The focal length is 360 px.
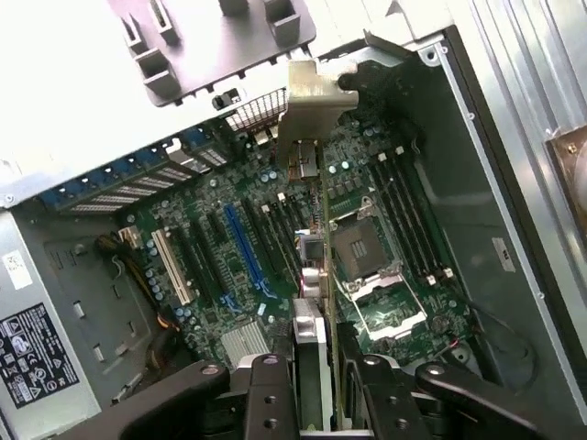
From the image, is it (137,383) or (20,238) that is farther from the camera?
(137,383)

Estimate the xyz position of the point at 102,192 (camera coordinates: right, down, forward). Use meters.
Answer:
(-0.157, -0.027, 0.297)

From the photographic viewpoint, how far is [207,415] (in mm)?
96

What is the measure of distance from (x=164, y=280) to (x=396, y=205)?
27.2cm

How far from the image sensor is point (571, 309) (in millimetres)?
256

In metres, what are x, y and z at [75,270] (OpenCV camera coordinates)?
(-0.181, 0.039, 0.299)

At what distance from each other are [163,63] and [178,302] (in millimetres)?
261

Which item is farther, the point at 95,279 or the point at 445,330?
the point at 445,330

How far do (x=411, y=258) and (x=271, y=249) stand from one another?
156 mm

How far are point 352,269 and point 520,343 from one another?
0.17 m

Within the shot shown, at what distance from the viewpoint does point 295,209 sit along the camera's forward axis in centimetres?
40.0

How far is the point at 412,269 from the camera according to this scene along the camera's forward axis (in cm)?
40.2

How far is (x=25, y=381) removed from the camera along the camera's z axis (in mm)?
259

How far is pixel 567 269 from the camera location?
9.95 inches

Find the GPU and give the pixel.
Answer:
(310, 251)

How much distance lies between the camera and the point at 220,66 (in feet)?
1.35

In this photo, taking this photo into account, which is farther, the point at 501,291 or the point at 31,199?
the point at 501,291

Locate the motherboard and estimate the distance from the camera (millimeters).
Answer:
(229, 247), 402 millimeters

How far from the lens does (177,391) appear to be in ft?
0.30

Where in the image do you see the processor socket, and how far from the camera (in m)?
[362,247], 0.402 m
